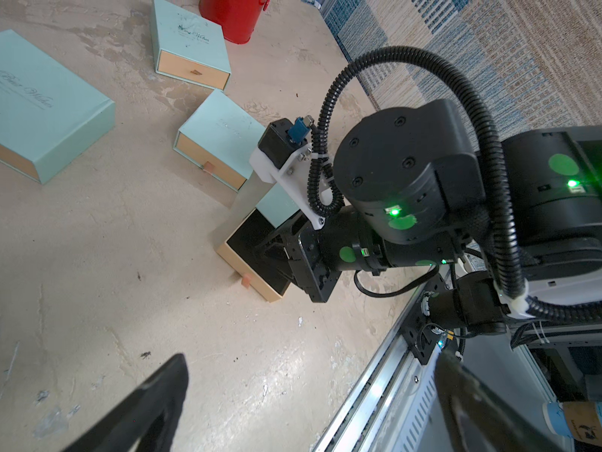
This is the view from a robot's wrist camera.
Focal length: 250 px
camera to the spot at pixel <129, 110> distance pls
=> Its depth is about 29.6 cm.
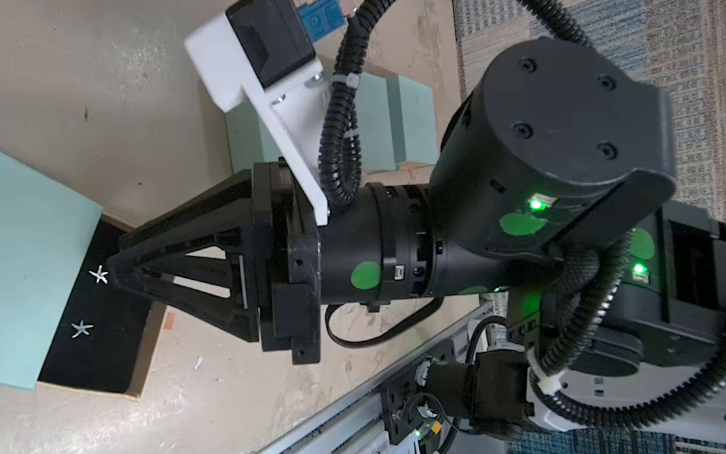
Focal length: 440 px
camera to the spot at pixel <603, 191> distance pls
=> Its depth is about 15.8 cm.
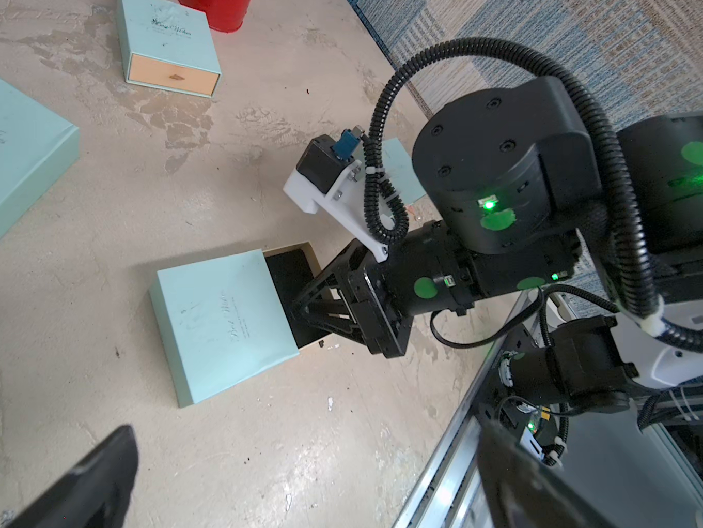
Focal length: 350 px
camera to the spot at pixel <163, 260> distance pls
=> Its depth is about 27.4 cm.
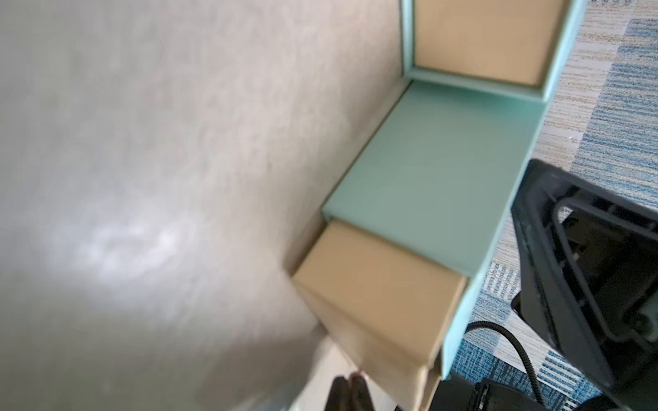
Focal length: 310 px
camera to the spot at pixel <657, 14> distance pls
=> Its depth is about 39.9 cm.
